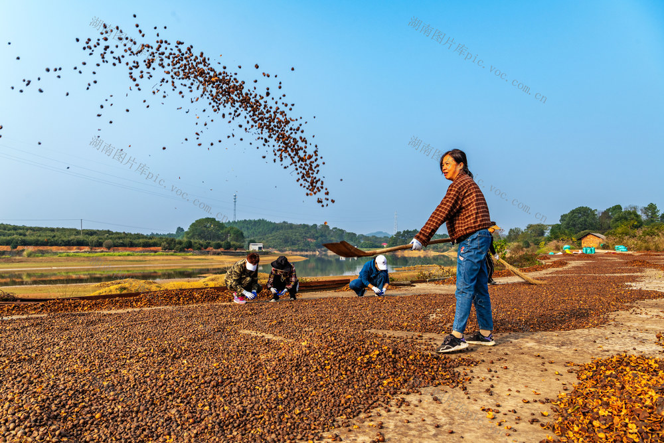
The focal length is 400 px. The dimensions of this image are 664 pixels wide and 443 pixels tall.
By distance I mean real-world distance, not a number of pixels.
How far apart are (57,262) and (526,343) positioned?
100 feet

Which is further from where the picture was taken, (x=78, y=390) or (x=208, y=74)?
(x=208, y=74)

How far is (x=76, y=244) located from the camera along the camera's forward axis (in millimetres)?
33562

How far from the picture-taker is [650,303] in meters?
6.66

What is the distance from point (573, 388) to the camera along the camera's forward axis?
9.44ft

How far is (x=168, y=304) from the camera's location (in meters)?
7.69

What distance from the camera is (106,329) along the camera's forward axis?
4.79 meters

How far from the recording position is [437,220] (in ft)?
12.3

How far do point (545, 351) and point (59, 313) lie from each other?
711 centimetres

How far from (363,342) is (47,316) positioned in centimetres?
532

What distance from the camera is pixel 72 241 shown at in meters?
33.7

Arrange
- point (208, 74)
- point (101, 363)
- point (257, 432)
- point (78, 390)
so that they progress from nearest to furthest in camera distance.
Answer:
point (257, 432)
point (78, 390)
point (101, 363)
point (208, 74)

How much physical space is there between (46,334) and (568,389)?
536cm

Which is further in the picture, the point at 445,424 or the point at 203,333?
the point at 203,333

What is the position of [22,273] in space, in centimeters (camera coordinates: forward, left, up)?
(2050, 1592, -266)

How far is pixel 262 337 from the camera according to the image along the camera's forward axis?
4.23 metres

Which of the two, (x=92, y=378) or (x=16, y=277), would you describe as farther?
(x=16, y=277)

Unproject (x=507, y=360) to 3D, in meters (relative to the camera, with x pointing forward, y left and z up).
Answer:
(3.58, -1.58, -1.25)

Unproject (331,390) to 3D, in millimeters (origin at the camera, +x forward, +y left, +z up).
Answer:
(2777, 7, -1175)

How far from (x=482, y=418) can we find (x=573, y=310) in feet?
13.7

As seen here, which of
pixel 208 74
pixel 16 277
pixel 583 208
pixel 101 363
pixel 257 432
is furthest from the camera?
pixel 583 208

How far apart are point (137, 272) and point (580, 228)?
66.3 meters

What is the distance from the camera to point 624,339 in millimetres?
4355
